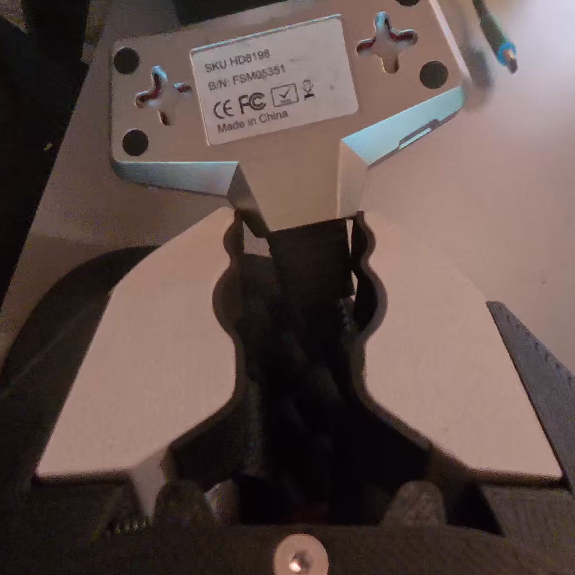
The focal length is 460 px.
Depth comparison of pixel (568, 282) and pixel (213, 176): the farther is pixel (568, 282).
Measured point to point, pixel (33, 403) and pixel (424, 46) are 11.5 cm apart.
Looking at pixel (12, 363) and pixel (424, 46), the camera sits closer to pixel (424, 46).
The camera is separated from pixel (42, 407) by 7.4 cm.
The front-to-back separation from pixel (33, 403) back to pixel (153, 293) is 2.1 cm.
